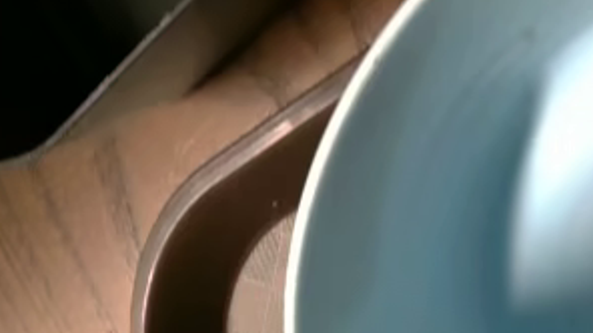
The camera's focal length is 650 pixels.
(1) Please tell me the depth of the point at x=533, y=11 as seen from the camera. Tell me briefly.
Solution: Relative to the camera, the point at x=533, y=11 sits at a depth of 8.6 centimeters.
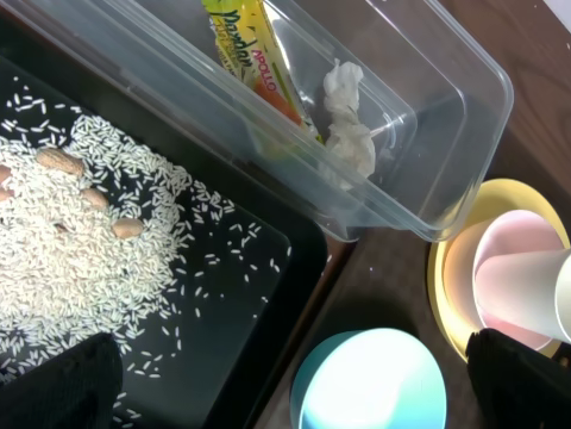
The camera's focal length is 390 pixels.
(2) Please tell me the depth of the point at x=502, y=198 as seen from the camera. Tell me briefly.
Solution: Relative to the camera, the point at x=502, y=198 sits at a depth of 36.6 centimeters.
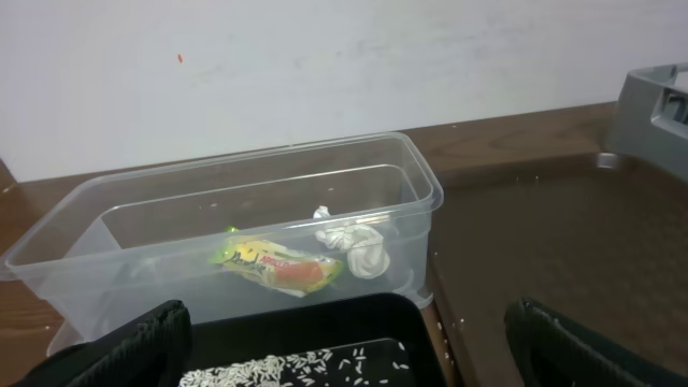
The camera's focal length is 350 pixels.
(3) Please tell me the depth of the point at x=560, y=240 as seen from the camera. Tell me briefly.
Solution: Relative to the camera, the point at x=560, y=240 sits at a depth of 34.2 centimeters.
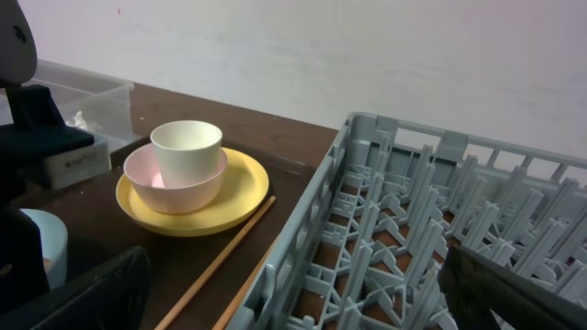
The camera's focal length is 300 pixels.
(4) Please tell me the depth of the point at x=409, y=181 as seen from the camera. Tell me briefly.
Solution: Relative to the camera, the point at x=409, y=181 sits at a depth of 43.9 centimeters.
